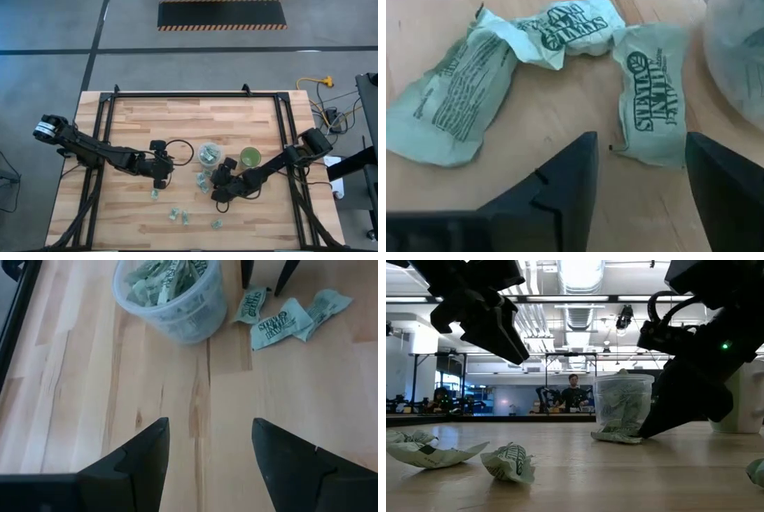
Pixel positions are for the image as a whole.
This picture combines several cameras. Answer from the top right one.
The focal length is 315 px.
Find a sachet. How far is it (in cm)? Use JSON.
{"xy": [654, 92], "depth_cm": 11.5}
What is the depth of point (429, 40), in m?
0.112
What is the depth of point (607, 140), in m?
0.112
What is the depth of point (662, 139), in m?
0.110
